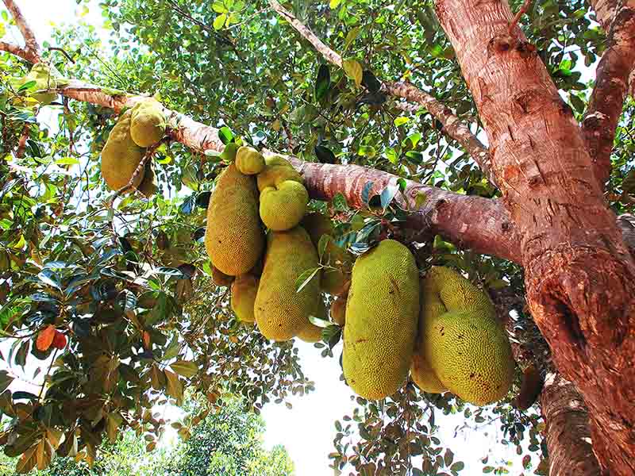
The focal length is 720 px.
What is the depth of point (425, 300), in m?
2.176
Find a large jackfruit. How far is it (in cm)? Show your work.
Position in the image: (380, 320)
Opposite edges: (371, 398), (391, 239)
Size in pixels = √((391 − 371)² + (398 − 239)²) = 160 px
True size ≈ 46.0 cm
Distance = focal length × true size / size in pixels = 720 × 46.0 / 160 = 207.0 cm
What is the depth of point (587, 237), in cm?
158.9
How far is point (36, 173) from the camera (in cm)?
289.0
